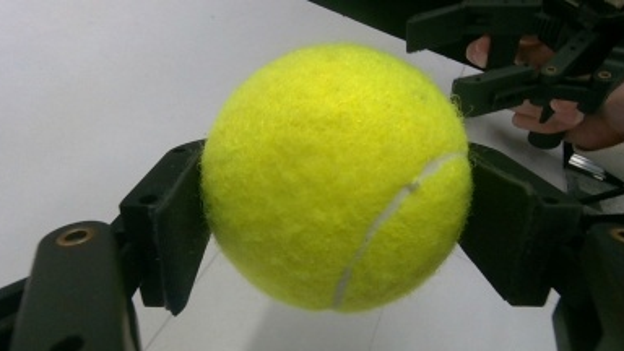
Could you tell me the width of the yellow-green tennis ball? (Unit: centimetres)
About 5.3 cm.
